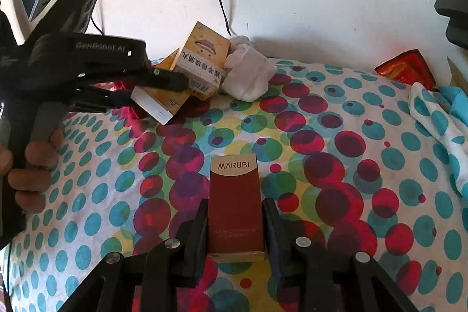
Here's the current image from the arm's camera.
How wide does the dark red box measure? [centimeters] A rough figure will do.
Around 3 cm
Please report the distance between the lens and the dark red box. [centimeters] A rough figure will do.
Around 10 cm
